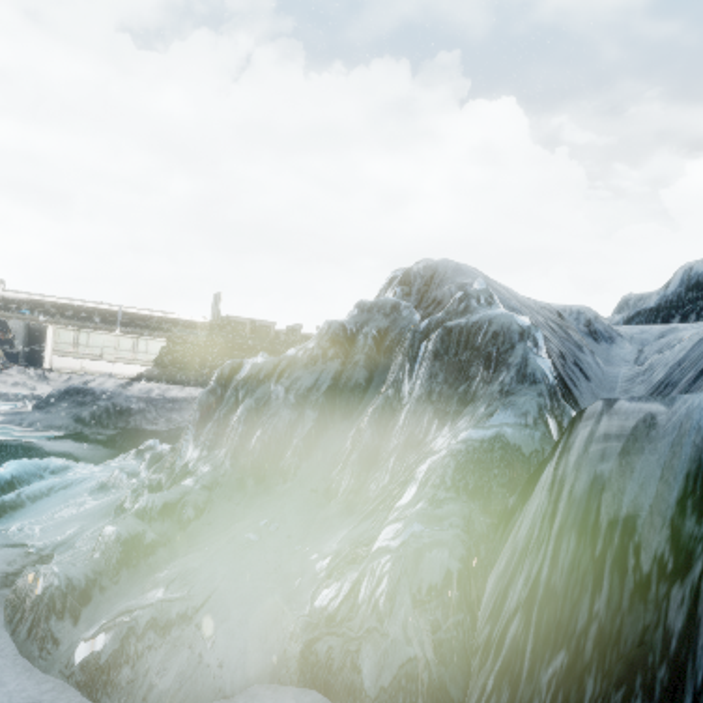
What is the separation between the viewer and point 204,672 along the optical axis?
4769mm

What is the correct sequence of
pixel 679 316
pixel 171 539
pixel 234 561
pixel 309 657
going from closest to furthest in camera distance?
pixel 309 657
pixel 234 561
pixel 171 539
pixel 679 316

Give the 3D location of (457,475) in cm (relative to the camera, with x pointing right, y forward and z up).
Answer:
(82, 487, -102)

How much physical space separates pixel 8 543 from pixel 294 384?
187 inches

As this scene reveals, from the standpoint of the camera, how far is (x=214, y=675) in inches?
186

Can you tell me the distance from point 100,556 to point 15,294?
3706cm

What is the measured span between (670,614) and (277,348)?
38529 millimetres

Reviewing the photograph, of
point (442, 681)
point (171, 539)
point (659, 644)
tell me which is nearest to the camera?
point (659, 644)

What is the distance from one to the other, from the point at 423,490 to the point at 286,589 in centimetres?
152

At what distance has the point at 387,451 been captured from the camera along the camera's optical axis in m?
6.11

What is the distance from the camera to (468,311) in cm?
658

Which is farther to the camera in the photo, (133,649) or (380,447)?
(380,447)

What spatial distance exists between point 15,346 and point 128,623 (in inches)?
1348

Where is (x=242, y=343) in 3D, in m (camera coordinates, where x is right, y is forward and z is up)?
(-7.42, 39.33, 0.44)

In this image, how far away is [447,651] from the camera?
167 inches

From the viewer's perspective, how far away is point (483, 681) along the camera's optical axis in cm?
403

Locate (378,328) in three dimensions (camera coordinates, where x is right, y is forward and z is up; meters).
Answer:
(0.33, 8.38, 0.29)

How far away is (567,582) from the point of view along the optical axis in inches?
149

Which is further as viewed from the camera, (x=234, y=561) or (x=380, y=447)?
(x=380, y=447)

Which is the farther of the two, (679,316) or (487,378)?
(679,316)

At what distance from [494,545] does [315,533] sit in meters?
1.93

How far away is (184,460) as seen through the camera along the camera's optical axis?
7.63 metres

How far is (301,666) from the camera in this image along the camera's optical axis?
4.52m
